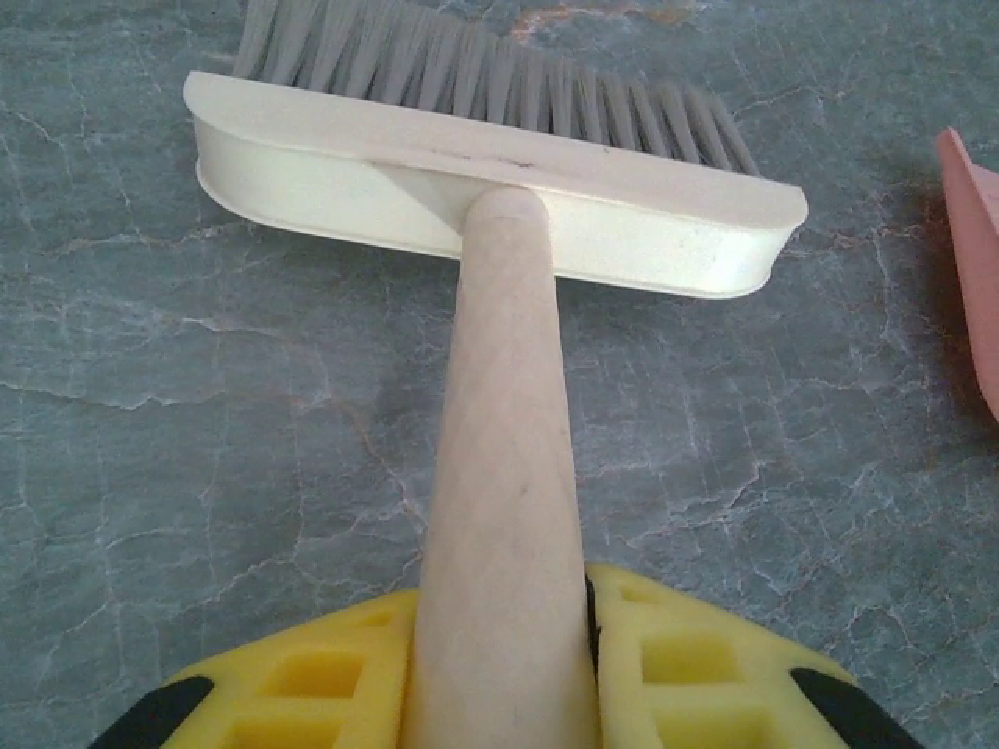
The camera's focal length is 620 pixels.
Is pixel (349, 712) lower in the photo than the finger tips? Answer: yes
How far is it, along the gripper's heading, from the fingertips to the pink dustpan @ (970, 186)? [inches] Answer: 6.5 in
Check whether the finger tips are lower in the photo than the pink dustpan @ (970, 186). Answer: yes
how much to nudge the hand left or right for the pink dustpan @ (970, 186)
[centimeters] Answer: right: 17.3 cm
